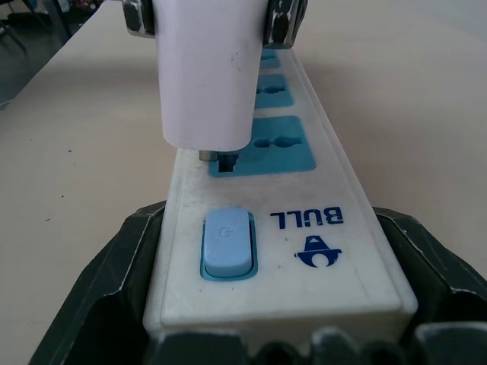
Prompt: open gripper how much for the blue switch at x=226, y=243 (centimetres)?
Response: 1.1 cm.

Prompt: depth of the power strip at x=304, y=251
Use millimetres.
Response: 69 mm.

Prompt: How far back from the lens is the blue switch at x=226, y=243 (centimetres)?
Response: 6.9 cm.

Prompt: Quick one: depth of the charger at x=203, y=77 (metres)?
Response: 0.070 m.

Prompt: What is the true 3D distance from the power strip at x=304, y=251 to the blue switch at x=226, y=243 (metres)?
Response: 0.018 m.

